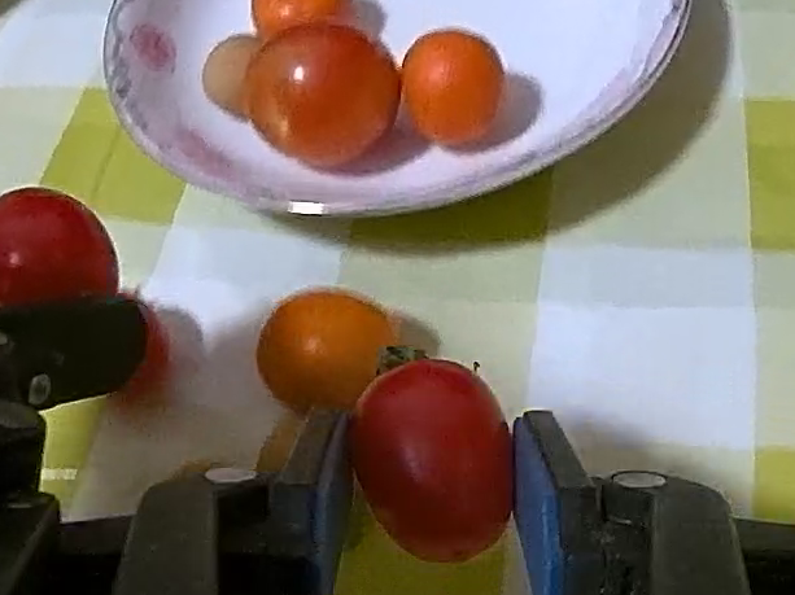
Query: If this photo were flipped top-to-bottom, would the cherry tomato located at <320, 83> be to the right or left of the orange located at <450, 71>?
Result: Left.
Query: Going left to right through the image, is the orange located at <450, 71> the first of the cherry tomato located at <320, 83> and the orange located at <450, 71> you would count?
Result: No.
